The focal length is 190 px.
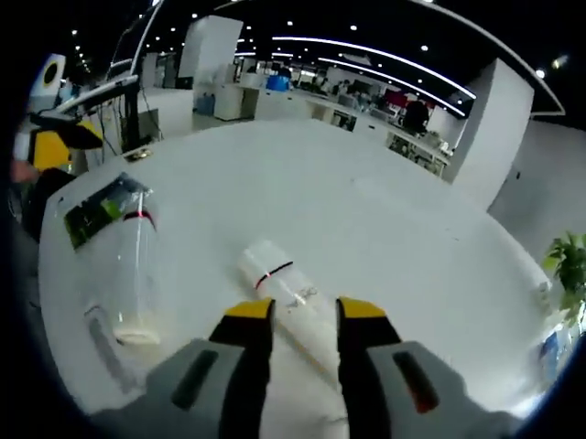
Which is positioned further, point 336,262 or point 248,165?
point 248,165

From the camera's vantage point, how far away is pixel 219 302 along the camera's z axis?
0.476ft

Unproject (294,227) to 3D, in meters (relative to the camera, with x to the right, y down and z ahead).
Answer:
(-0.011, 0.016, 0.247)

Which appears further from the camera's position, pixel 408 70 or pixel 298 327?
pixel 408 70

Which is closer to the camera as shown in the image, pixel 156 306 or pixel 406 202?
pixel 156 306

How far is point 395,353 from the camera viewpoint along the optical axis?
51mm

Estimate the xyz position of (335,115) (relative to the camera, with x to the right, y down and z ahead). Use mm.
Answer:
(656, -2018, 3482)

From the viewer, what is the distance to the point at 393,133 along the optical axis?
1.908 m

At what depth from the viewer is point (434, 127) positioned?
372.5 centimetres

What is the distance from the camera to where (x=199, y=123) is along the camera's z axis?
9.027 feet

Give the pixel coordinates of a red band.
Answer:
[139,215]

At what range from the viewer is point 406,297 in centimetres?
19.3

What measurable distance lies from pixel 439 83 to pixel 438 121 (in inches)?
44.68

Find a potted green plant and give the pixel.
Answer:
(569, 265)

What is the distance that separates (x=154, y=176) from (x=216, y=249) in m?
0.207

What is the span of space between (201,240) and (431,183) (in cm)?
75.4

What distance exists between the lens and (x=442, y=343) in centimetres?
14.3

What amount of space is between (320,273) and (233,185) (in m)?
0.192

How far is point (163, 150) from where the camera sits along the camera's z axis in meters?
0.336
